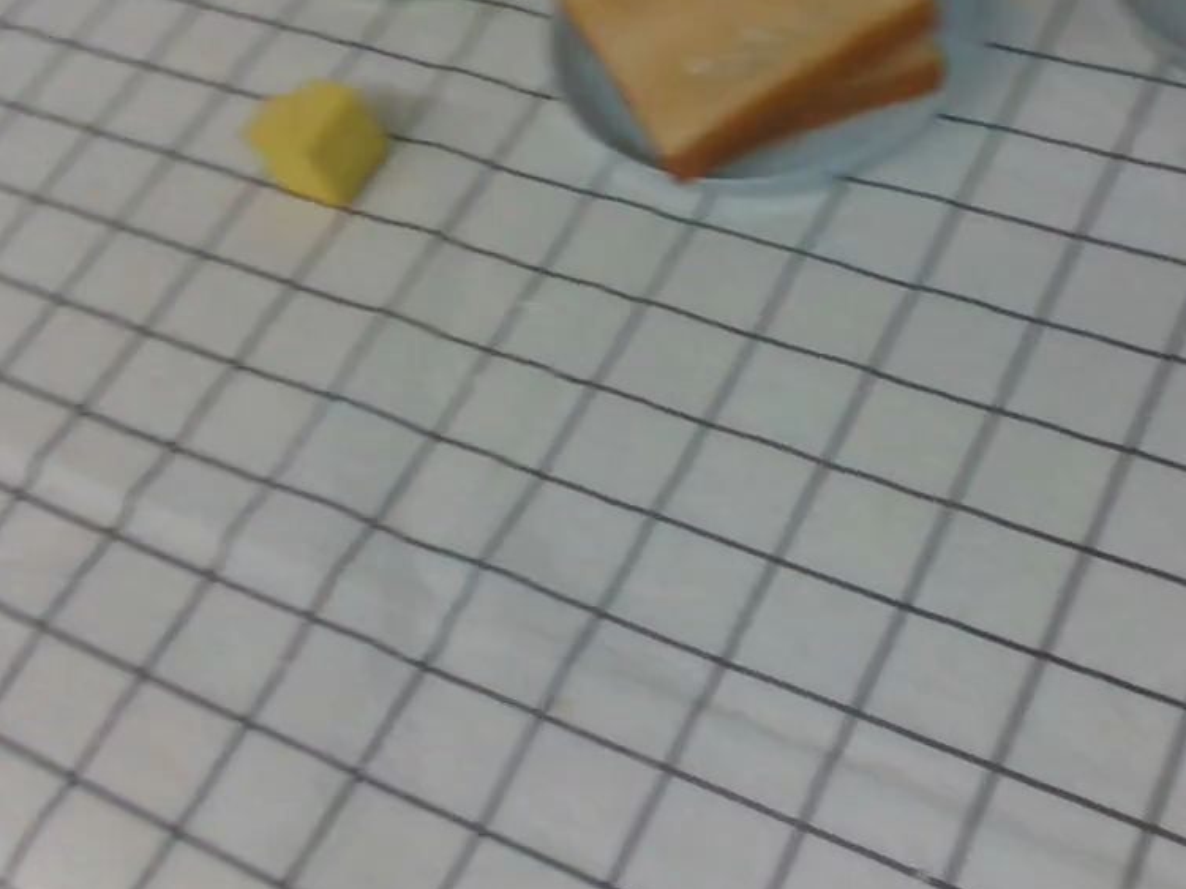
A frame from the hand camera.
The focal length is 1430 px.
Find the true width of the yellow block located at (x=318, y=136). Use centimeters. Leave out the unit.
4.9

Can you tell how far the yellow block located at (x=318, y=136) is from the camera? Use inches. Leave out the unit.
22.8

